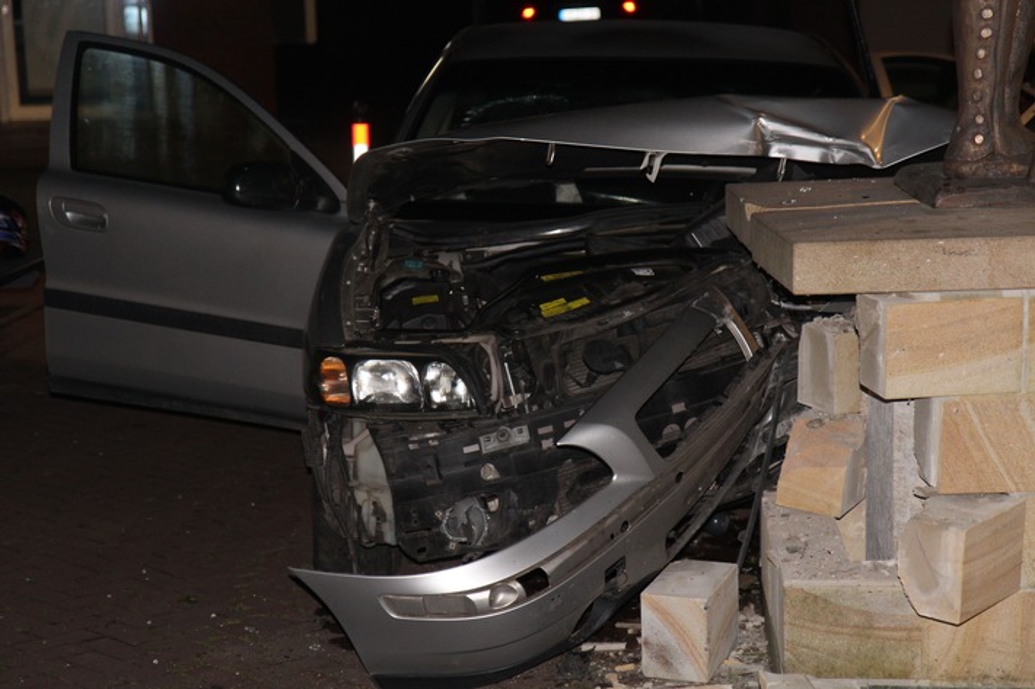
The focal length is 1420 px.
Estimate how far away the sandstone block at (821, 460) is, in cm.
407.8
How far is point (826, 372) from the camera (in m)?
4.13
